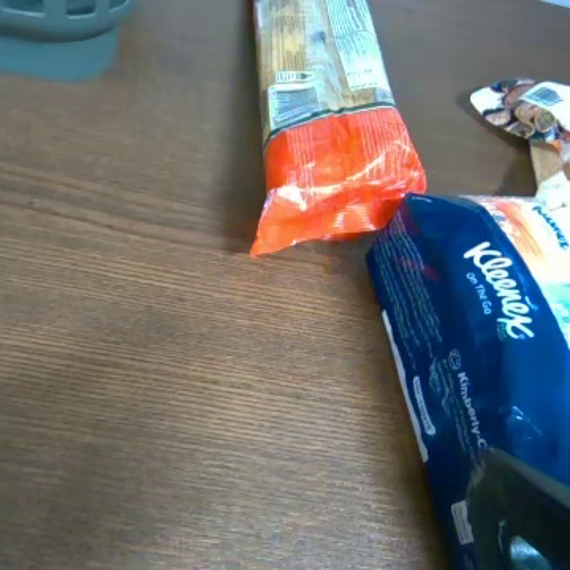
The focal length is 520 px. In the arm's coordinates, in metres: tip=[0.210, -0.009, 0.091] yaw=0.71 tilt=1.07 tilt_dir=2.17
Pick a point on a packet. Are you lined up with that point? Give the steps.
Packet: at (344, 167)
Spot straight below the gripper: (156, 556)
Gap right in the picture ≈ 0.069 m
Gap up in the picture ≈ 0.154 m
Picture right, in the arm's axes = (cos(yaw), sin(yaw)) = (cos(0.71), sin(0.71)) = (0.758, 0.652)
Picture up, in the arm's axes = (-sin(yaw), cos(yaw)) = (-0.652, 0.758)
Move = gap right · picture right + gap up · picture up = 0.069 · (0.758, 0.652) + 0.154 · (-0.652, 0.758) = (-0.048, 0.162) m
New position = tip + move = (0.210, -0.009) + (-0.048, 0.162) = (0.162, 0.153) m
Length of the move = √((-0.048)² + 0.162²) = 0.169 m
Lined up (within 0.02 m)? 0.169 ≥ 0.02, so no
